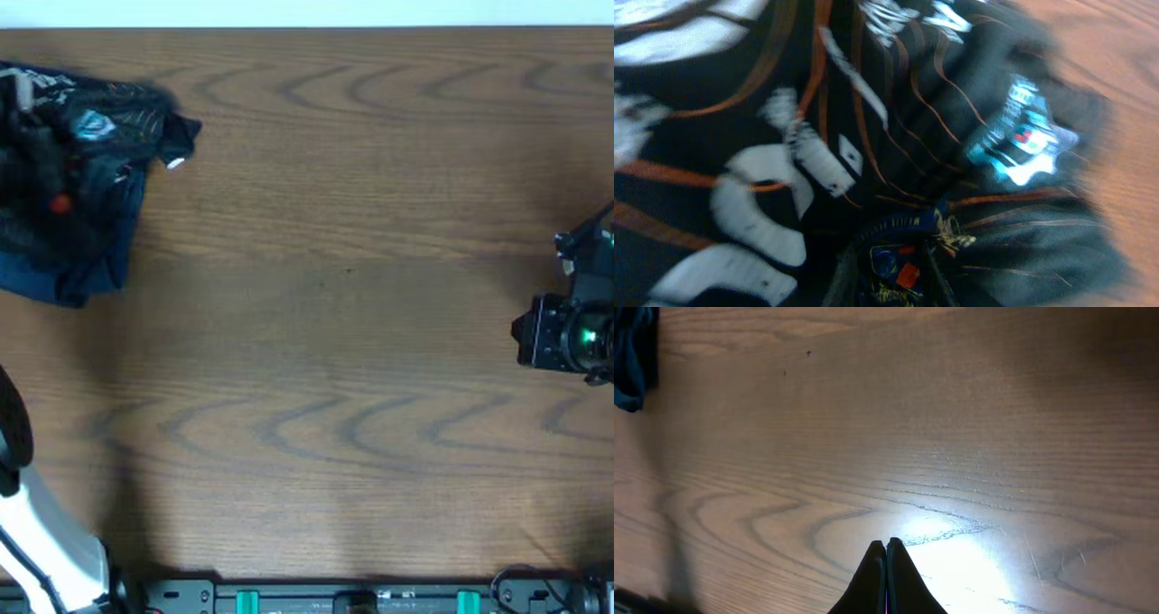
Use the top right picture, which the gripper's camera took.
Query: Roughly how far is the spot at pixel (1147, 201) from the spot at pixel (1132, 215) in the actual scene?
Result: around 2.3cm
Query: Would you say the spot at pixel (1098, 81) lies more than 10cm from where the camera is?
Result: yes
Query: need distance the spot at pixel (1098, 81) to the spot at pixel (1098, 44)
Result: around 3.9cm
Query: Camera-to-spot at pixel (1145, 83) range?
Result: around 28.3cm
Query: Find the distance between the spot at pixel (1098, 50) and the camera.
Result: around 27.3cm
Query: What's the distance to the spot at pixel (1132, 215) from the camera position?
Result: around 26.1cm
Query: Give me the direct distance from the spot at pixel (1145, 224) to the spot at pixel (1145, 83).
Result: around 14.2cm
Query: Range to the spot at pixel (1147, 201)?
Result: around 26.6cm
